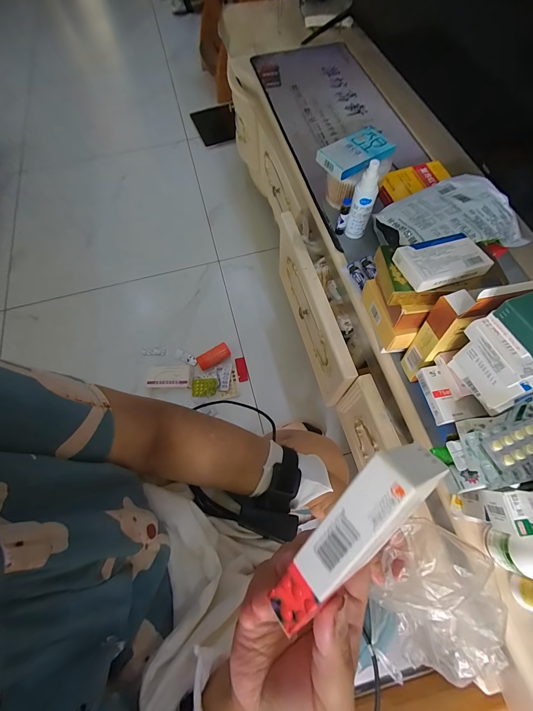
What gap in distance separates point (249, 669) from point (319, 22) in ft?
4.829

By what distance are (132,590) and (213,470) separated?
0.124 m

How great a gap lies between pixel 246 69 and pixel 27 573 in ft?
3.979

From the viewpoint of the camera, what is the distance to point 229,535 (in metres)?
0.371

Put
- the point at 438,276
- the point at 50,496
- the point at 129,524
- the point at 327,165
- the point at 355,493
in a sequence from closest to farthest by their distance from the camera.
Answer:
1. the point at 355,493
2. the point at 50,496
3. the point at 129,524
4. the point at 438,276
5. the point at 327,165

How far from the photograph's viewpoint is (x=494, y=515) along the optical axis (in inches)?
13.11

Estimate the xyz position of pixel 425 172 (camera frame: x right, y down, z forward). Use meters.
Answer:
(0.332, -0.383, 0.621)

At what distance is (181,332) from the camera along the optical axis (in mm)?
1092

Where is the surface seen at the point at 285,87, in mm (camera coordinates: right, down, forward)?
(53, -739, 820)

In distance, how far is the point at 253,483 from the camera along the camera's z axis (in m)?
0.349

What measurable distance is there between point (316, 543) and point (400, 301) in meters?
0.326

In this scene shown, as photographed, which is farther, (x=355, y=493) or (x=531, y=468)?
(x=531, y=468)

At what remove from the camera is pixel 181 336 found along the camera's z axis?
1088 mm

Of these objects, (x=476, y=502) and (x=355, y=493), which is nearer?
(x=355, y=493)

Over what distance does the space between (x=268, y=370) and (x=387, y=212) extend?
2.471 feet

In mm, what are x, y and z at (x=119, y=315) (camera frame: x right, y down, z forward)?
(-554, -151, 1120)

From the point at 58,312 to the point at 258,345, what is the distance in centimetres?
75.8

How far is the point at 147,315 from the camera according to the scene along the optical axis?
111.6 centimetres

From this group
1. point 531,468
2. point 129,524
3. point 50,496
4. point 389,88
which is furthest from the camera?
point 389,88

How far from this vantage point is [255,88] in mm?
891

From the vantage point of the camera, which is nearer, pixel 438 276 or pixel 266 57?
pixel 438 276

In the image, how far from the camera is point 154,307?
3.703 feet

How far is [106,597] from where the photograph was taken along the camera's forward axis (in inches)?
9.44
